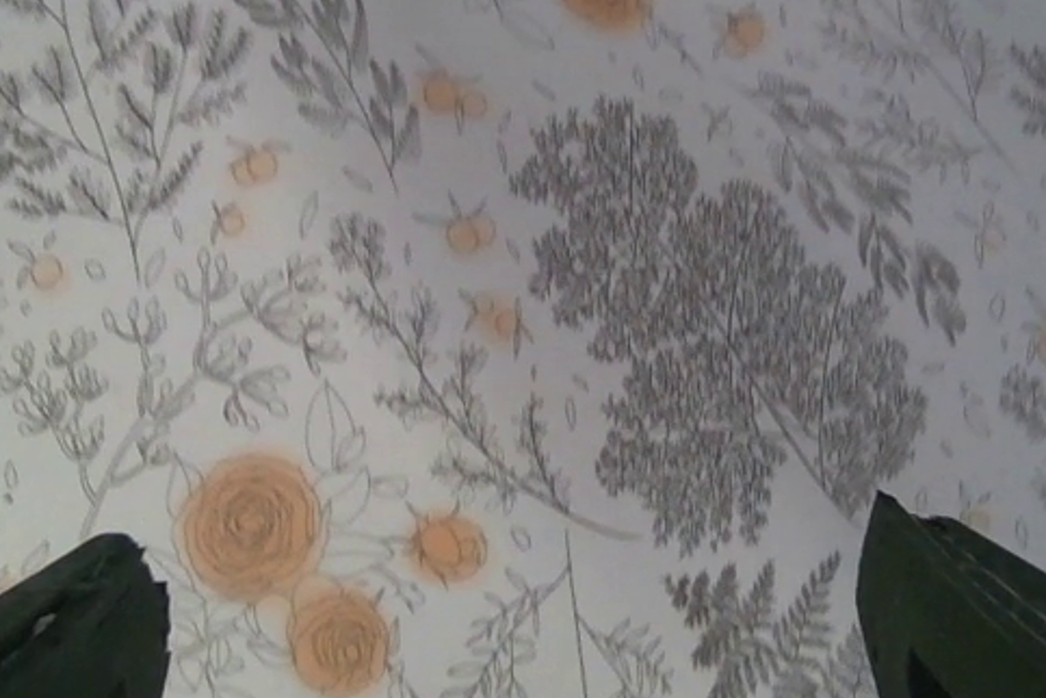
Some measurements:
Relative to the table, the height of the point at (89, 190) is 0.0 cm.
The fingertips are 18.0 cm off the table.
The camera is 28.0 cm above the table.
